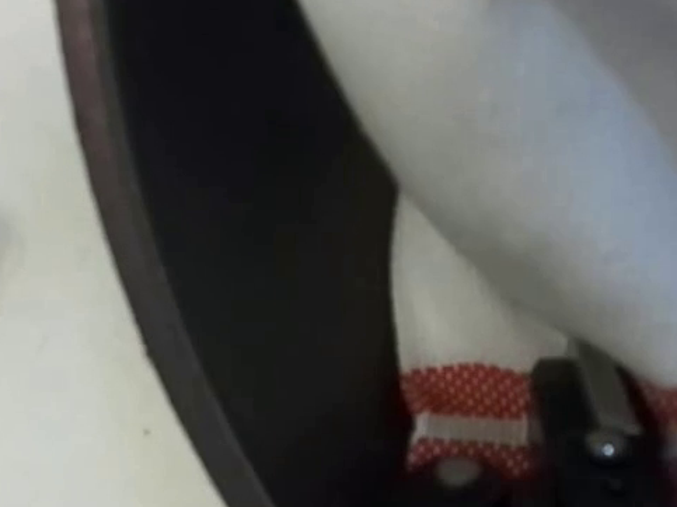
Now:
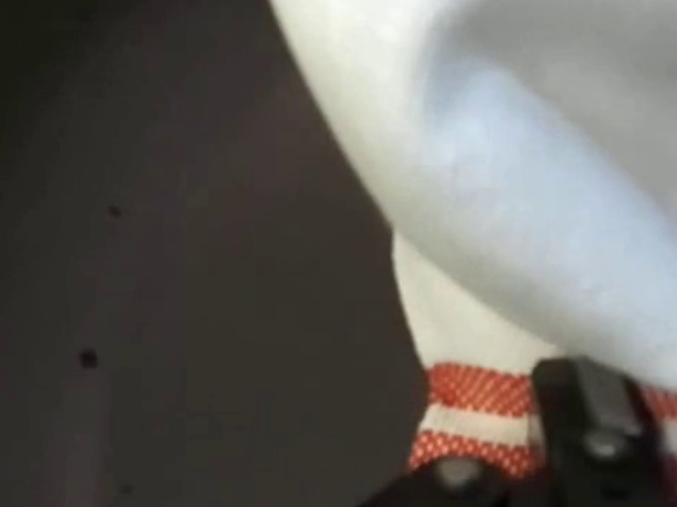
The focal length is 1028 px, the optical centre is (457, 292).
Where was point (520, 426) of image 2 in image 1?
moved
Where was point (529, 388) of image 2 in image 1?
moved
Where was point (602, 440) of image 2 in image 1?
on the gripper
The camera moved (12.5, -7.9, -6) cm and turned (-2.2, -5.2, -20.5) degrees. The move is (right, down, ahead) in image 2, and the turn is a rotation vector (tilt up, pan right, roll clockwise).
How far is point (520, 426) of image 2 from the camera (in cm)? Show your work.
Match in image 1: it moved, so can't triangulate
Estimated depth ≈ 15.1 cm
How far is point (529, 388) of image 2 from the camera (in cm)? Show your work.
Match in image 1: it moved, so can't triangulate
Estimated depth ≈ 15.0 cm
